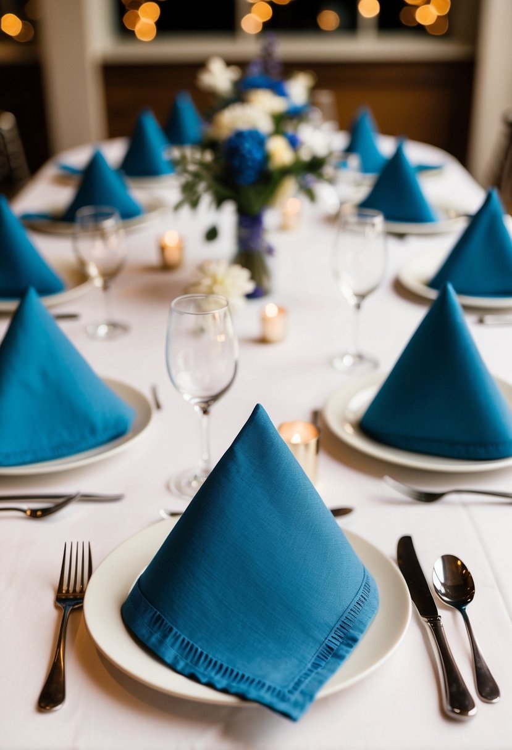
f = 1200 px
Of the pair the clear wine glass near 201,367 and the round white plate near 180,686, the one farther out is the clear wine glass.
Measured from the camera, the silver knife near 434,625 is 1013 millimetres away.
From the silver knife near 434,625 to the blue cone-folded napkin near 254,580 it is 165 millimetres.
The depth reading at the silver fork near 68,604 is 1041 millimetres.
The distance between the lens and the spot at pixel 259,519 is 985 millimetres.
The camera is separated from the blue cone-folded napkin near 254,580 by 966 millimetres.
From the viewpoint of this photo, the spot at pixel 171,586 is 967 millimetres away.
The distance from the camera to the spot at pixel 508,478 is 1243 millimetres.
